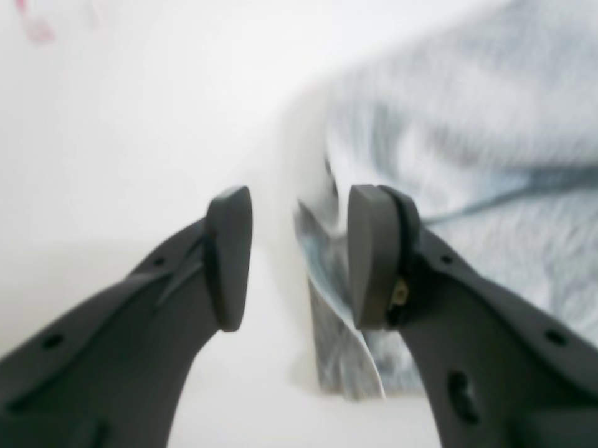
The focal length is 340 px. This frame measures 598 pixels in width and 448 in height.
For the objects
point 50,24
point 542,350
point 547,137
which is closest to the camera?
point 542,350

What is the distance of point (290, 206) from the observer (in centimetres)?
22.1

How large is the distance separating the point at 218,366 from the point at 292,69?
20.5 centimetres

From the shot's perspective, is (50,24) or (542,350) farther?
(50,24)

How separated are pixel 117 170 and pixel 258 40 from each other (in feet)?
0.45

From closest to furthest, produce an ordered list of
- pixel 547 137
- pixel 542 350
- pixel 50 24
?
pixel 542 350 → pixel 547 137 → pixel 50 24

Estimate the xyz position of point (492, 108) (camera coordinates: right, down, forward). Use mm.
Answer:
(113, -68, 195)

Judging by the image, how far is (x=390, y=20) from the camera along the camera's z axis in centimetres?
21.2

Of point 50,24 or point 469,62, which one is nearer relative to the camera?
point 469,62

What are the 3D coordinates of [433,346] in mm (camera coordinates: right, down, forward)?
(32, 30, 80)

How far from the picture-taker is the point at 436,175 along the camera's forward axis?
0.20m

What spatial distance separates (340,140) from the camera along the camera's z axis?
207 millimetres

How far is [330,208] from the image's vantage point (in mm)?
211

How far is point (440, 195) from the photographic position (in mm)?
195

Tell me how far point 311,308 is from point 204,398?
97mm

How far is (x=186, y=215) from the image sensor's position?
23.8 centimetres

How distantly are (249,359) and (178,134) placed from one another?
16.3 cm

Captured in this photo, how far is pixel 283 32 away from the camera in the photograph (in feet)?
0.75

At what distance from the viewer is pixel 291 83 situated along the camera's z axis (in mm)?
226

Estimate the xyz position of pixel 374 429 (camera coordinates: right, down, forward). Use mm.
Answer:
(45, 123, 199)

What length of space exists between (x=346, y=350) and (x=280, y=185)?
0.11 meters

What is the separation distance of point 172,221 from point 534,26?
10.11 inches
